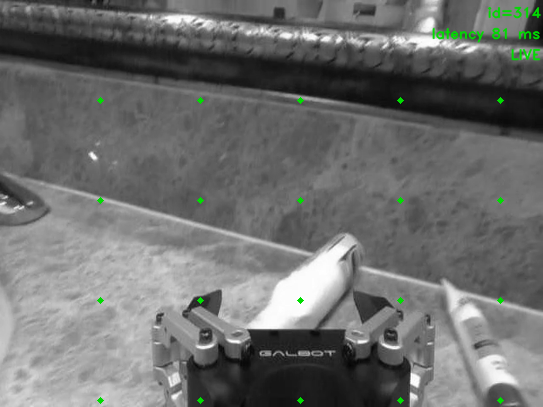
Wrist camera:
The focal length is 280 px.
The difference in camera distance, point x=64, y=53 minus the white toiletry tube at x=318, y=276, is 94 millimetres.
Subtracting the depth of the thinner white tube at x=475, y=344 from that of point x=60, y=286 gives 38 millimetres.
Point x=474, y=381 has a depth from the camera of 211 millimetres.
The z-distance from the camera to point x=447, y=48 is 223 millimetres.
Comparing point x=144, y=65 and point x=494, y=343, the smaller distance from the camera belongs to point x=494, y=343.
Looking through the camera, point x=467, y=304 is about 249 millimetres away.
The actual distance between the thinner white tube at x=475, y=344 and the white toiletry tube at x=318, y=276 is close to 128 millimetres.
